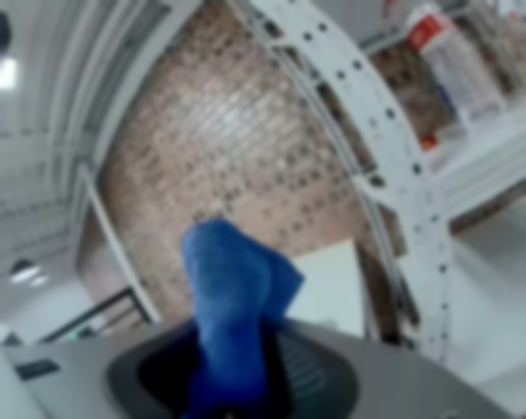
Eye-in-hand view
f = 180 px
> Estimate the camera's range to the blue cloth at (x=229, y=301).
The blue cloth at (x=229, y=301) lies at roughly 7.6 cm from the camera.
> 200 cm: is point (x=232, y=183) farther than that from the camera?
nope
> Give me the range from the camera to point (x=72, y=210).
Point (x=72, y=210) appears at a camera distance of 212.7 cm.
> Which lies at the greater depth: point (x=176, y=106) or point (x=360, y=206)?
Between point (x=360, y=206) and point (x=176, y=106), the one that lies farther from the camera is point (x=176, y=106).
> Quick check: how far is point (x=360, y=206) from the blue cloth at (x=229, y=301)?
Measured point to point, point (x=360, y=206) and the blue cloth at (x=229, y=301) are 83.8 cm apart.
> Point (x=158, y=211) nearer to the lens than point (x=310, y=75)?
nope
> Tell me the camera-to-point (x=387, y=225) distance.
The z-distance from the camera to point (x=387, y=225) is 75.3 cm.
